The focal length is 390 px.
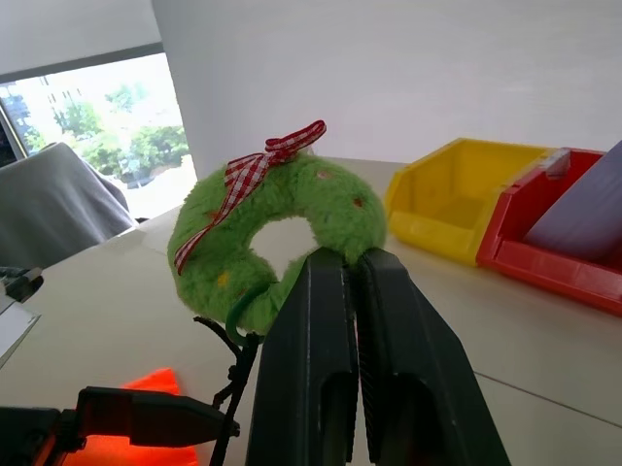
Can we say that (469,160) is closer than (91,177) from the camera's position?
Yes

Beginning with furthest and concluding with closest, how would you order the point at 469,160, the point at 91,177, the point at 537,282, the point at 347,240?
the point at 91,177 > the point at 469,160 > the point at 537,282 > the point at 347,240

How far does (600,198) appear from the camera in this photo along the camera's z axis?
0.311 metres

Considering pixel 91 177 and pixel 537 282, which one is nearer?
pixel 537 282

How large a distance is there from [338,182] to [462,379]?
61 mm

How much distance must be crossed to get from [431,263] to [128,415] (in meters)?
0.298

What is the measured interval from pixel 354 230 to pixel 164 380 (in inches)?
10.69

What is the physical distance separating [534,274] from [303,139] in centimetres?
28.6

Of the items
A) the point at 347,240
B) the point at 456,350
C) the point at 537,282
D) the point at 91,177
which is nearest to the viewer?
the point at 456,350

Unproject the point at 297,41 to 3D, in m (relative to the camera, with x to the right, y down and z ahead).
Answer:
(-0.019, -0.400, 0.796)

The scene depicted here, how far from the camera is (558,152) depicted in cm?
42.5

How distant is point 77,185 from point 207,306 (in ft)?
3.084

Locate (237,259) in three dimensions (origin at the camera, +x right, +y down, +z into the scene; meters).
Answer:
(-0.021, 0.008, 0.117)

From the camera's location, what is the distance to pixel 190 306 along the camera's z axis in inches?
4.66

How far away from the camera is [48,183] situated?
84.2cm

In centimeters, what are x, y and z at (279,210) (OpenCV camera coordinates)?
(-0.8, -0.7, 11.9)

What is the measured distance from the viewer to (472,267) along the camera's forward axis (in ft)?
1.202

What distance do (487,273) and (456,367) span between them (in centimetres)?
32.7

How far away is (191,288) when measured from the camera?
117 mm

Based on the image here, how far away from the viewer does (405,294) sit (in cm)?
7.2

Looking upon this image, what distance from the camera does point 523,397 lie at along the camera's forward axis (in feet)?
0.802

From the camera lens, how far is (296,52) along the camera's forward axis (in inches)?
31.89
